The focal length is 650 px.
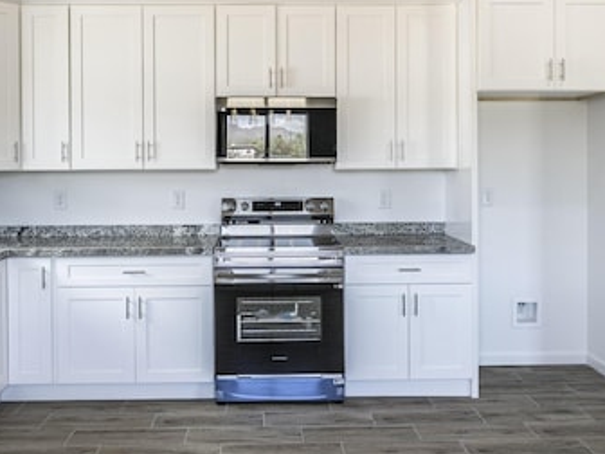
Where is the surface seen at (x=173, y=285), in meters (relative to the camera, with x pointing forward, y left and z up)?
(3.76, 0.75, -0.33)

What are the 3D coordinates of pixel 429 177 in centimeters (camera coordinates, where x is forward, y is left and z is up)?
(437, -85, 34)

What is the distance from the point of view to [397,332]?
12.6 feet

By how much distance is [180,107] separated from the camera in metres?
3.96

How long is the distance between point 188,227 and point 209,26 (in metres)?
1.32

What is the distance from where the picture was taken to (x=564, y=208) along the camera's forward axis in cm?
446

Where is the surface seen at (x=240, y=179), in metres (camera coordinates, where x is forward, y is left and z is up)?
(4.30, 0.42, 0.32)

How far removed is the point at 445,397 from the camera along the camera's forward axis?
12.9 feet

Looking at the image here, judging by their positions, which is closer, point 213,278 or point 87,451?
point 87,451

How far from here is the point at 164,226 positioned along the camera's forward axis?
14.1ft

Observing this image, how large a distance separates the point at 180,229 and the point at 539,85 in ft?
7.91

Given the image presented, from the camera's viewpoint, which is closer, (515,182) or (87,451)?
(87,451)

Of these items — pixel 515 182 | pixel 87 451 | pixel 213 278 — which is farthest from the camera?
pixel 515 182

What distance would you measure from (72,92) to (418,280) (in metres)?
2.39

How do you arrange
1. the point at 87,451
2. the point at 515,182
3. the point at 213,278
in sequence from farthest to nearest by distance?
1. the point at 515,182
2. the point at 213,278
3. the point at 87,451

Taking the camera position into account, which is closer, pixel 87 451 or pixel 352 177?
pixel 87 451

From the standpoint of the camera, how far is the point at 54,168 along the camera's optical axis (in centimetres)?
395

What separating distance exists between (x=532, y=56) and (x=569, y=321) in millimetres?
1849

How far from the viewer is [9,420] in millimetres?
3546

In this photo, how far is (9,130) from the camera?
3859mm

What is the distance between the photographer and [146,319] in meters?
3.76

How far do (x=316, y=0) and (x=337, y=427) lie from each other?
2479 millimetres

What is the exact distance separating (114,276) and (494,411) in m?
2.26
